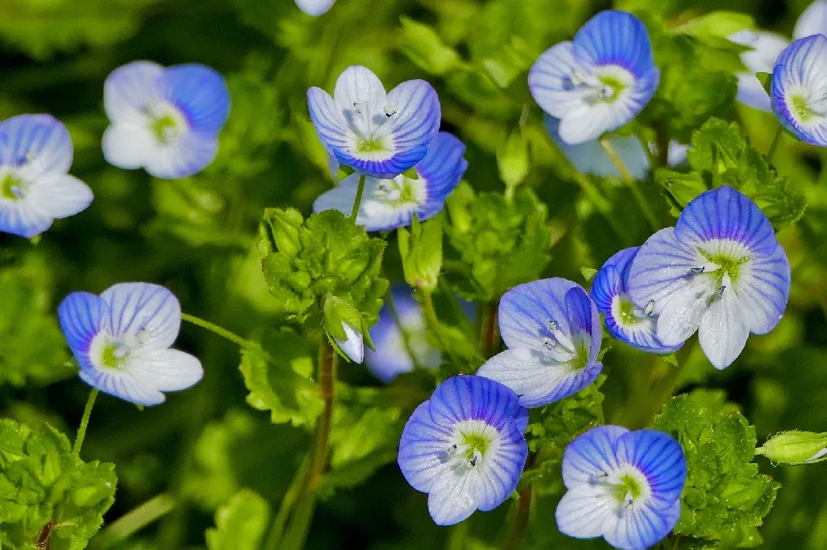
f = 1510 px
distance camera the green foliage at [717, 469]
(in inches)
That's 4.0 inches.
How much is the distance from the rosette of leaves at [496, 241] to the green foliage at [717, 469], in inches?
Around 1.0 inches.
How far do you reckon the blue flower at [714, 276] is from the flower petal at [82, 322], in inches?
Just about 1.8 inches.
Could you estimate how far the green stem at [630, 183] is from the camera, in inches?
That's 4.7 inches.
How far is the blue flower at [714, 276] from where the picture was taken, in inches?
4.1 inches.
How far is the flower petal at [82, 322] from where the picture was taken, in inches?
4.2 inches, roughly.
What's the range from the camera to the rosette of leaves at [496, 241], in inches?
4.5 inches, roughly.
